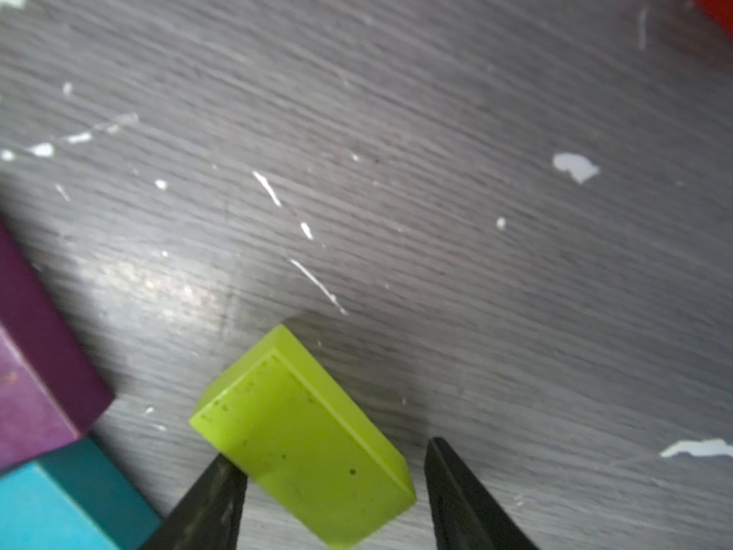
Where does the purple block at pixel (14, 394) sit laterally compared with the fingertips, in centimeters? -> 7.6 cm left
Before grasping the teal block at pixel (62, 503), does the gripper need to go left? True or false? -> True
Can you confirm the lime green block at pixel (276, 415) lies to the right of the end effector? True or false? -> False
